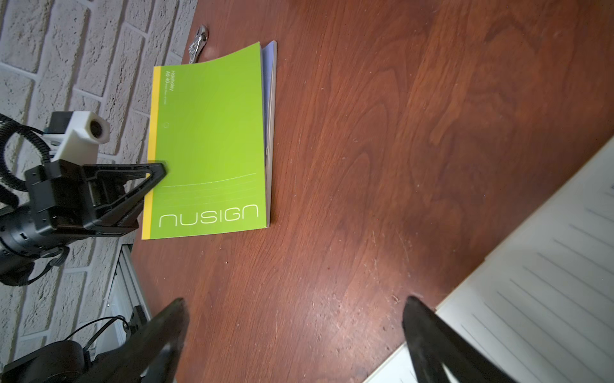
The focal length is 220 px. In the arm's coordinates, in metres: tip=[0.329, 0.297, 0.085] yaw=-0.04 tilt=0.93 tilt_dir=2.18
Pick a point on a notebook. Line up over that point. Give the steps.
Notebook: pixel (212, 120)
Going straight down, the gripper lands at: (365, 285)
Error right in the picture ≈ -0.172 m
Error up in the picture ≈ 0.163 m
Picture right, in the arm's axes = (cos(yaw), sin(yaw)) = (cos(-0.04), sin(-0.04)) = (0.999, -0.040)
Picture up, in the arm's axes = (-sin(yaw), cos(yaw)) = (0.040, 0.999)
Move = error right × picture right + error up × picture up = -0.172 × (0.999, -0.040) + 0.163 × (0.040, 0.999) = (-0.165, 0.170) m
Goal = tip + move = (0.329, 0.297) + (-0.165, 0.170) = (0.164, 0.467) m
Length of the move = √((-0.165)² + 0.170²) = 0.237 m
Lined up before moving (within 0.02 m)? 0.237 ≥ 0.02, so no
